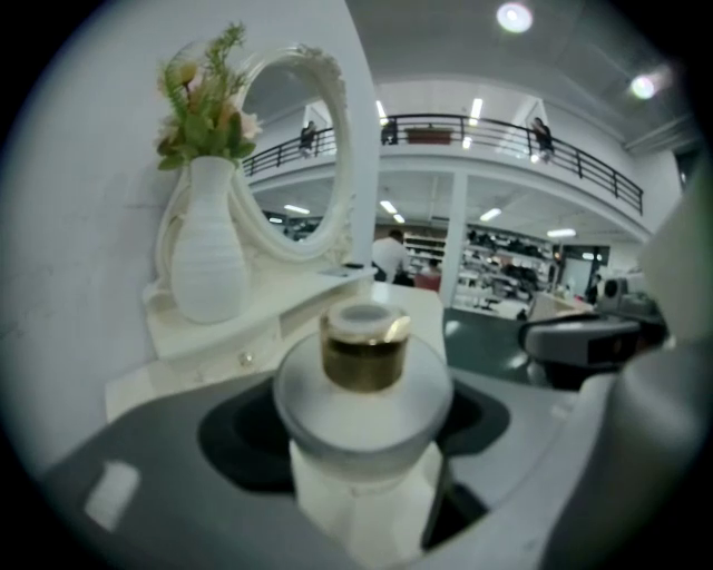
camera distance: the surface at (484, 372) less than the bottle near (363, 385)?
nope
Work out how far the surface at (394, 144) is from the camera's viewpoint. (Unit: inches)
Roughly 103.0 in.
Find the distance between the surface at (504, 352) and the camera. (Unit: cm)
I'd estimate 151.7 cm.
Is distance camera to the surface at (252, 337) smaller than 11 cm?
nope
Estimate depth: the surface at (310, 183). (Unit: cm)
Close to 327.9 cm.
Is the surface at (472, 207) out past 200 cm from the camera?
yep
